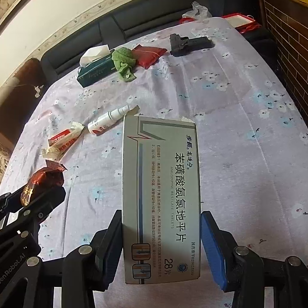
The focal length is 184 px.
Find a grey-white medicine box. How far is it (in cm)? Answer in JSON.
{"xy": [160, 196], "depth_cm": 10.4}
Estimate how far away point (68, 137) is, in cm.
37.1
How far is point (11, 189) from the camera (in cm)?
43.4
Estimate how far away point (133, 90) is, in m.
0.393
